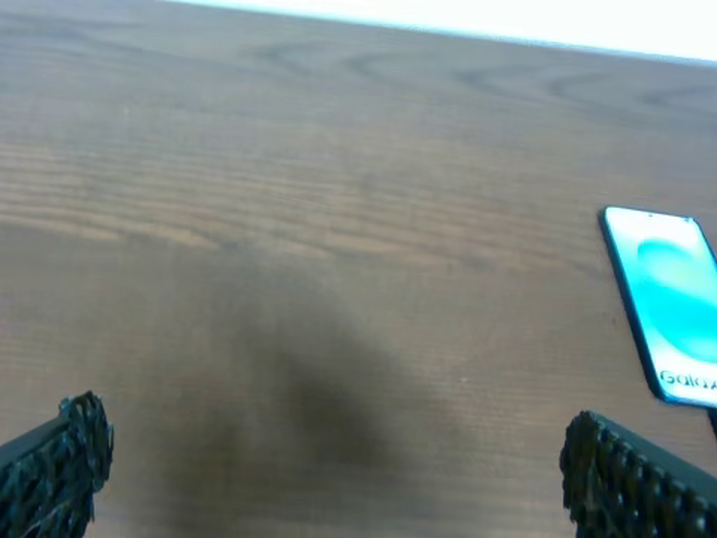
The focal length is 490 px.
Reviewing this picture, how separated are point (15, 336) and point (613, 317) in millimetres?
356

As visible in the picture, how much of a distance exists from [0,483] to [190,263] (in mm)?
240

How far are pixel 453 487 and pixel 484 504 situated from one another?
1.6 centimetres

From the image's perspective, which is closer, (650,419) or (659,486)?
(659,486)

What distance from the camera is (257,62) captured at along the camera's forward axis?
0.458 meters

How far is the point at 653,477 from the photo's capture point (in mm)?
74

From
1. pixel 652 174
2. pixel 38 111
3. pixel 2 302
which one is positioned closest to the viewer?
pixel 2 302

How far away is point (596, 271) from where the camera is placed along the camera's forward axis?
34.5 cm

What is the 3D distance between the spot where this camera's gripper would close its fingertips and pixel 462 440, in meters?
0.178

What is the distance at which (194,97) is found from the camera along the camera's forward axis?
408mm

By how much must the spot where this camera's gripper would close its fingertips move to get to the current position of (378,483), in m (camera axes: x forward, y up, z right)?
(0.139, -0.069, 0.015)

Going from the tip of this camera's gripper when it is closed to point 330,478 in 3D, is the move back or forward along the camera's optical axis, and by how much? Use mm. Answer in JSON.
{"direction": "forward", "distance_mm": 136}

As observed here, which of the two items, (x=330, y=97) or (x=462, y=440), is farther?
(x=330, y=97)

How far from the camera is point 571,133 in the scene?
452 millimetres

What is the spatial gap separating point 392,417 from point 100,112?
0.328 m

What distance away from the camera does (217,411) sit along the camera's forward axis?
0.243 meters

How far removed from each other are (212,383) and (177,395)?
0.019m

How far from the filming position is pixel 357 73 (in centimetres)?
46.8

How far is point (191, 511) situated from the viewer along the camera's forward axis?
0.214m

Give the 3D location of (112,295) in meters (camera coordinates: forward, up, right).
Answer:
(0.277, -0.015, -0.144)

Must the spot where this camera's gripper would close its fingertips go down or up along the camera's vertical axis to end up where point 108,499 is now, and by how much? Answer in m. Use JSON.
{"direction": "down", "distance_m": 0.070}

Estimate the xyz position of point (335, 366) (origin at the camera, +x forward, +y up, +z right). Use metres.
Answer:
(0.270, -0.054, -0.013)

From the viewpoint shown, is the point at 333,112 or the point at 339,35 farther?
the point at 339,35

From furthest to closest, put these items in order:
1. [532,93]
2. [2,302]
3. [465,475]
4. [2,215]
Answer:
[532,93]
[2,215]
[2,302]
[465,475]

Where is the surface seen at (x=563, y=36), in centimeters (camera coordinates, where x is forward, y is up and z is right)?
(56.4, 26.6, 23.4)

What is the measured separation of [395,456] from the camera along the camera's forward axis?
243 millimetres

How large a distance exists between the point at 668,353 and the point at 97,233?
0.361m
